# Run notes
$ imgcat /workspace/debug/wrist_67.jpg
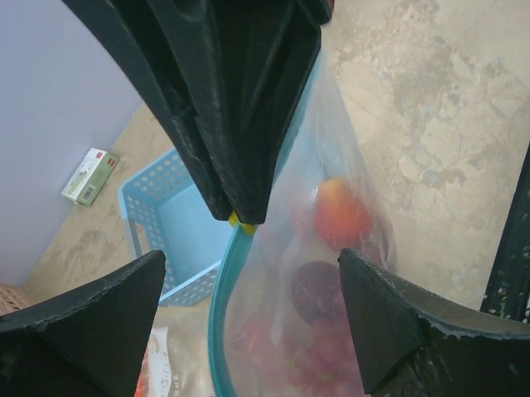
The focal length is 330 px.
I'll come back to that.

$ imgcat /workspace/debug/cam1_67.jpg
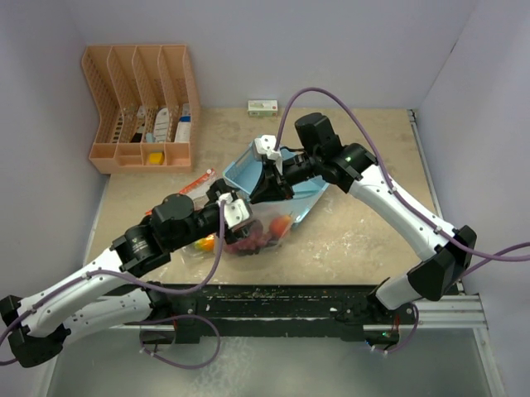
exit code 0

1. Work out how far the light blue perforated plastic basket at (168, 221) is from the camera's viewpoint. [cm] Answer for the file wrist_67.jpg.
54.4 cm
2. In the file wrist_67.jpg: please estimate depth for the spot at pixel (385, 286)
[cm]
9.6 cm
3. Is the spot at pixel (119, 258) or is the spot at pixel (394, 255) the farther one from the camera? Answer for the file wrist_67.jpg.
the spot at pixel (119, 258)
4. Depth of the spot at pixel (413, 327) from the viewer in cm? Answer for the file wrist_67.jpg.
7.3 cm
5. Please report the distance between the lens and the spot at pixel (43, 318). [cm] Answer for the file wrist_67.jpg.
7.4 cm
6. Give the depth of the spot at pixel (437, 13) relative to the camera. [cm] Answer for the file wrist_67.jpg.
51.2 cm
